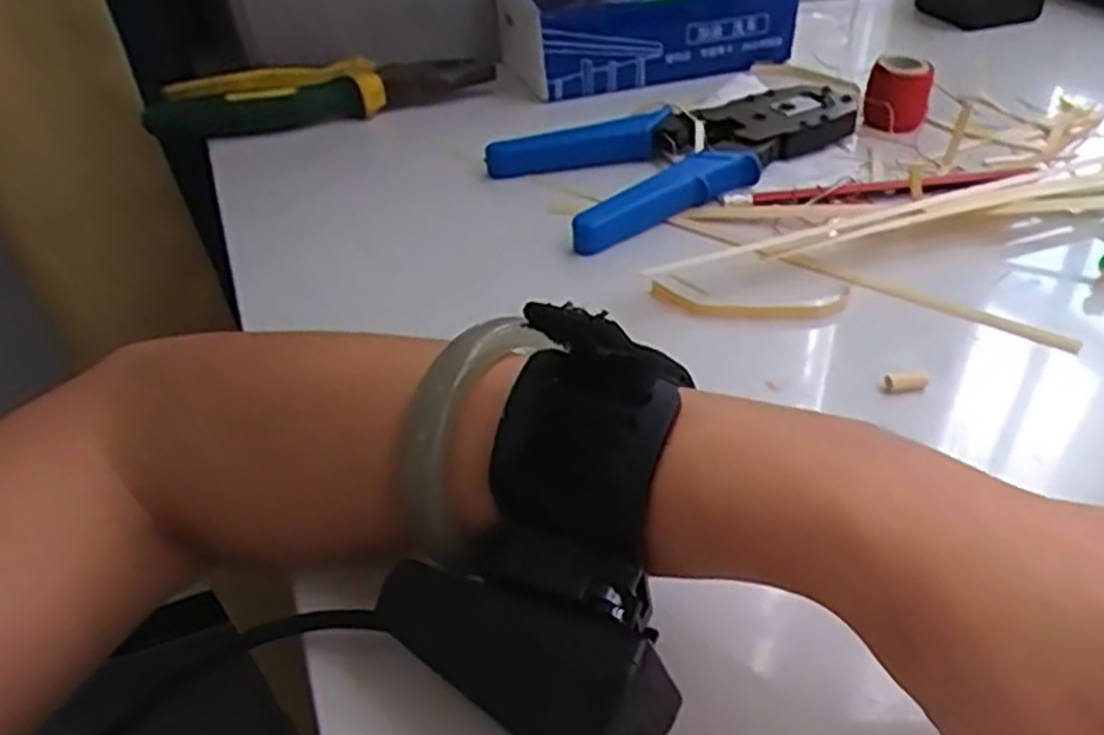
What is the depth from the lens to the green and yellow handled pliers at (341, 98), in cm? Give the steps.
Edge pixels: (143, 114), (494, 76)
True span across the line of sight ≈ 21.0 cm
Span in the image = sqrt((494 - 143)^2 + (114 - 76)^2) = 353 px
Focal length ≈ 840 px
Depth = focal length * true span / span in the image = 840 * 21.0 / 353 = 50.0 cm
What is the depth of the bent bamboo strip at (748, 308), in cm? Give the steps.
Edge pixels: (650, 293), (847, 302)
True span across the line of sight ≈ 8.1 cm
Span in the image = sqrt((847 - 650)^2 + (302 - 293)^2) = 197 px
Depth = focal length * true span / span in the image = 840 * 8.1 / 197 = 34.5 cm
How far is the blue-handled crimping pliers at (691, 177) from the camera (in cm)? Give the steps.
Edge pixels: (490, 175), (859, 100)
True span across the line of sight ≈ 19.7 cm
Span in the image = sqrt((859 - 490)^2 + (175 - 100)^2) = 377 px
Depth = focal length * true span / span in the image = 840 * 19.7 / 377 = 43.9 cm
